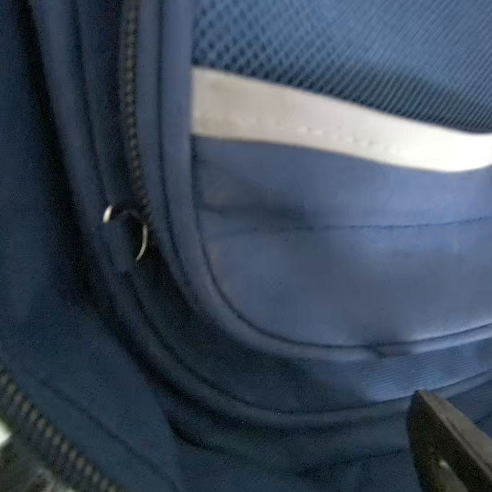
Question: Is the gap between the fingertips and the zipper at (x=67, y=468) smaller than 2.2 cm?
Answer: no

